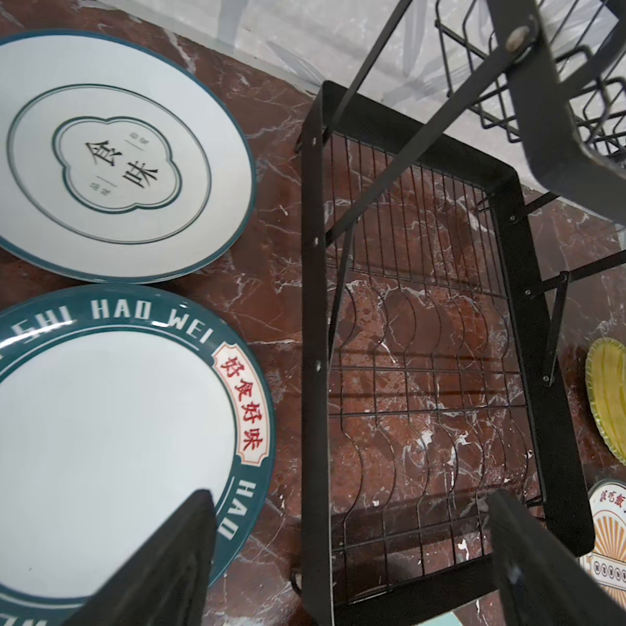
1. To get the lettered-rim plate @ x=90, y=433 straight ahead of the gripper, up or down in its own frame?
down
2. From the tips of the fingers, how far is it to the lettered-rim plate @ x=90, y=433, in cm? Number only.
21.4
